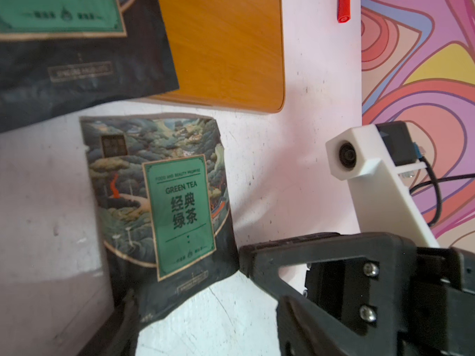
Operator: Which object has the greater depth, the marker @ (345, 2) or the green label @ (175, 177)?
Robot: marker
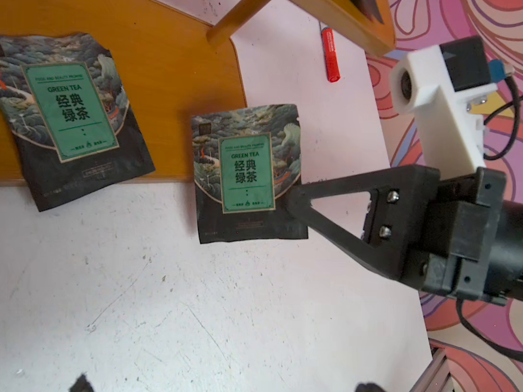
Operator: Which object has the greater depth, the green label @ (64, 88) or the marker @ (330, 44)?
Robot: marker
